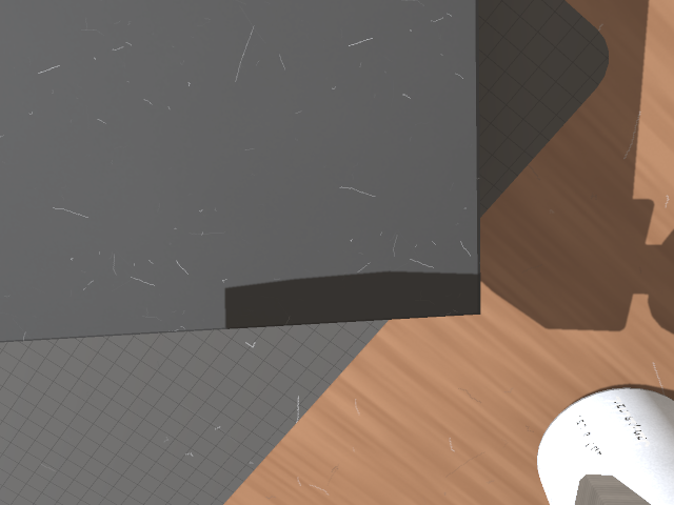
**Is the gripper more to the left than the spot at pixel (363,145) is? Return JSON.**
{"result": true}

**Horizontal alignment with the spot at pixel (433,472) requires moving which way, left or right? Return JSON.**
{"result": "right"}

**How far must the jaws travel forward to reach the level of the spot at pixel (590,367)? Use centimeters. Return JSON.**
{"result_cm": 15}

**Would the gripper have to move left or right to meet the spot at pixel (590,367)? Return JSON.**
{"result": "right"}

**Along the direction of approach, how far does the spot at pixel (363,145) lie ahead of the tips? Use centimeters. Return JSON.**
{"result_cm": 7}

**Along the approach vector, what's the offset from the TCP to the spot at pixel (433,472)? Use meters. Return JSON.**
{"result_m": 0.15}

